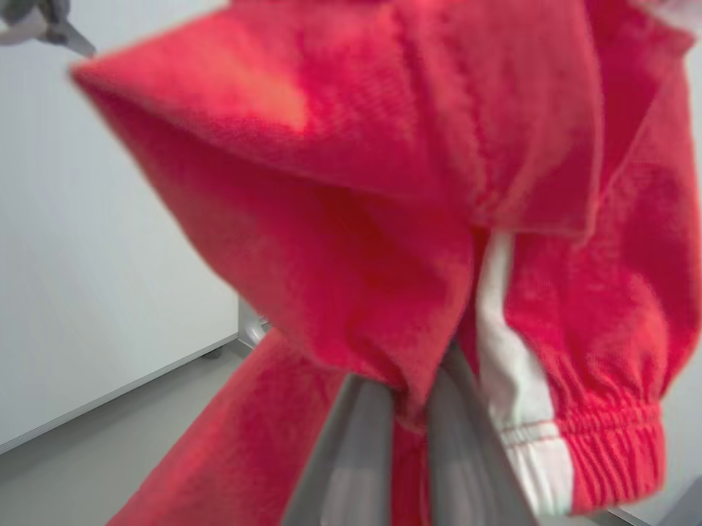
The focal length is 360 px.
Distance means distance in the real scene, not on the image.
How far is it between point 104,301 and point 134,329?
78 millimetres

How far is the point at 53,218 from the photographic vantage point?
50.9 cm

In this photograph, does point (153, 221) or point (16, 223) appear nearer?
point (16, 223)

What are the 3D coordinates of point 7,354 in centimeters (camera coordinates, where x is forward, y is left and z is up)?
(50.7, 45.8, -12.3)

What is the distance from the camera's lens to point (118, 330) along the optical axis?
62.4 cm

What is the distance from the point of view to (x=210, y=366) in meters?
0.84

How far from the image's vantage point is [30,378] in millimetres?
537

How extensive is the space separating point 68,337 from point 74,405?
123mm

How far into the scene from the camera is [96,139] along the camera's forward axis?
0.52 metres

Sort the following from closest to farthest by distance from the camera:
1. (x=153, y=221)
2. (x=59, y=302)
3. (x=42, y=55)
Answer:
(x=42, y=55)
(x=59, y=302)
(x=153, y=221)

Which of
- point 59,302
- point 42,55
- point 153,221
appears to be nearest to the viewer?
point 42,55

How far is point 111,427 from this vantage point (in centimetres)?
70.4

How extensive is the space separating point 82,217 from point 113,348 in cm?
22.4

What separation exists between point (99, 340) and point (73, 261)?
0.454 ft

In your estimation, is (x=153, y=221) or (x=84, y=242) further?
(x=153, y=221)

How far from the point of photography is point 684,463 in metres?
0.49

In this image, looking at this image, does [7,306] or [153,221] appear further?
[153,221]

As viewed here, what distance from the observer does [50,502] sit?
0.59 metres

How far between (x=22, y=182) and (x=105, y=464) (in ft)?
1.63

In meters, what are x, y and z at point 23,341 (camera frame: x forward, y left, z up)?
(0.518, 0.445, -0.108)

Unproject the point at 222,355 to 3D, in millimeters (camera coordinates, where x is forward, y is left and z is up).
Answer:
(870, 299, -218)

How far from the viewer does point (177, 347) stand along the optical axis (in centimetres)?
73.1

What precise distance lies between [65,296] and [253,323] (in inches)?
15.09
